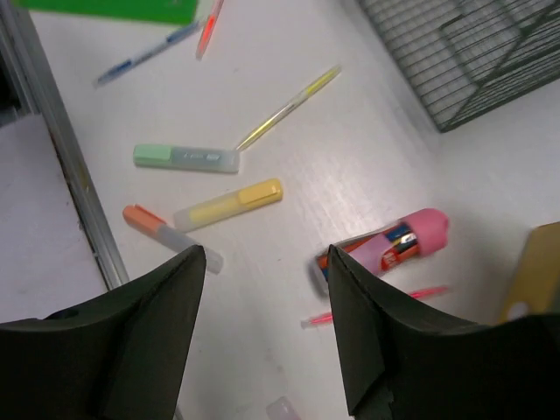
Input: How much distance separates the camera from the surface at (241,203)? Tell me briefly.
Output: In this image, the depth of the surface at (241,203) is roughly 35.4 cm.
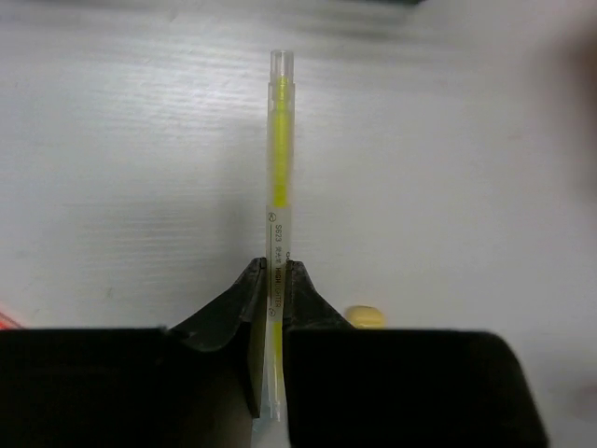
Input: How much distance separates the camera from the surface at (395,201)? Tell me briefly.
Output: In this image, the depth of the surface at (395,201) is roughly 23.1 cm.
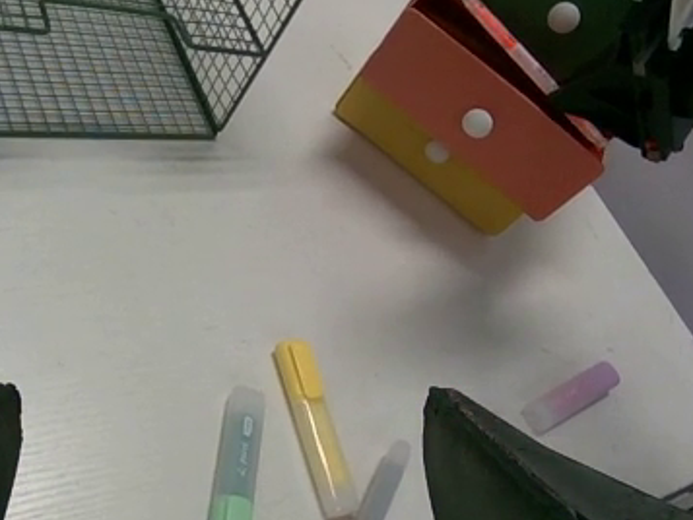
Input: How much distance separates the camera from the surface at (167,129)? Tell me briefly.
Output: In this image, the depth of the surface at (167,129) is roughly 56.7 cm.
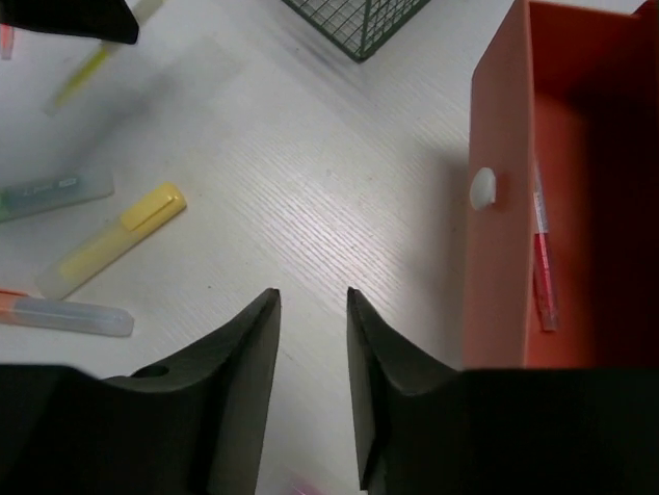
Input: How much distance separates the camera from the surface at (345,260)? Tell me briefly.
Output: In this image, the depth of the surface at (345,260) is roughly 30.7 cm.
